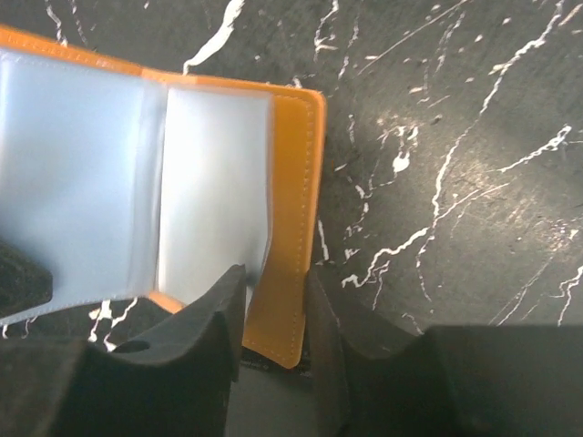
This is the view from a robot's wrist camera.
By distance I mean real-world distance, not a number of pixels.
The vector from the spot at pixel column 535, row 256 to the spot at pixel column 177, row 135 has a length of 5.9 inches.
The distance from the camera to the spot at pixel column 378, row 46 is 6.0 inches.
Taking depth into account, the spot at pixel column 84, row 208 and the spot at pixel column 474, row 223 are 5.9 inches apart.
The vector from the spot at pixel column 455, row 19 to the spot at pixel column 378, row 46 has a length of 1.1 inches.
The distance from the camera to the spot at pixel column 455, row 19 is 5.8 inches.
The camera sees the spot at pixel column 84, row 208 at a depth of 5.7 inches.
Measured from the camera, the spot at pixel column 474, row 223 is 6.2 inches away.
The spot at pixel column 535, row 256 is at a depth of 6.0 inches.
